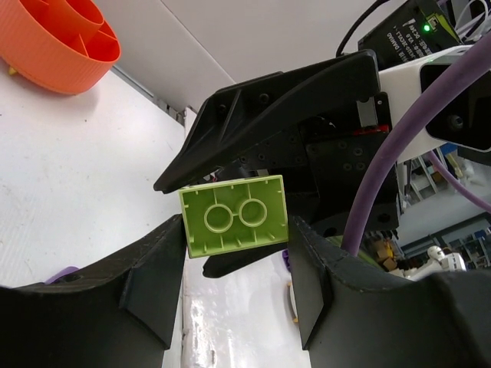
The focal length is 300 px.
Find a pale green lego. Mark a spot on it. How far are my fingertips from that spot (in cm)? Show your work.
Where the fingertips would meet: at (235, 221), depth ≈ 14.9 cm
Pale green lego: at (232, 215), depth ≈ 13.7 cm
Forward = object depth - fingertip depth = 13.7 - 14.9 = -1.2 cm
Right of the fingertips ≈ -0.1 cm
Down from the fingertips ≈ -0.4 cm
Straight-line distance = √(forward² + right² + down²) = √((-1.2)² + (-0.1)² + (-0.4)²) = 1.3 cm
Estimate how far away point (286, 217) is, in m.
0.143
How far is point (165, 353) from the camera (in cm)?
10.7
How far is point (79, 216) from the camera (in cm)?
37.6
